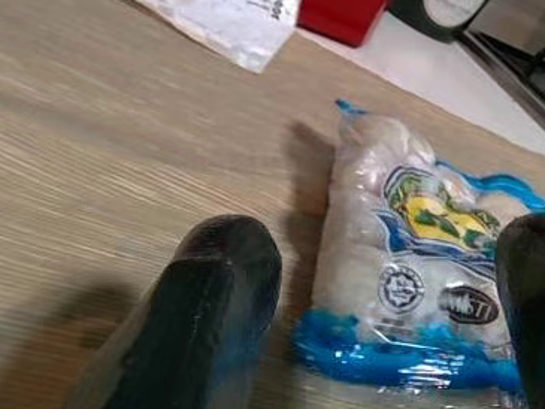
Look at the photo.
1. How far does the camera sit from the point at (266, 297)? No need to be exact.
103 mm
2. Distance between the point at (499, 169) and the point at (18, 275) please
No need to be exact.
264 mm
3. Please compute the straight-line distance between the point at (403, 300) and the point at (469, 367). No need to be exact.
25 mm
4. the point at (468, 112) or the point at (67, 181) nearer to camera
The point at (67, 181)
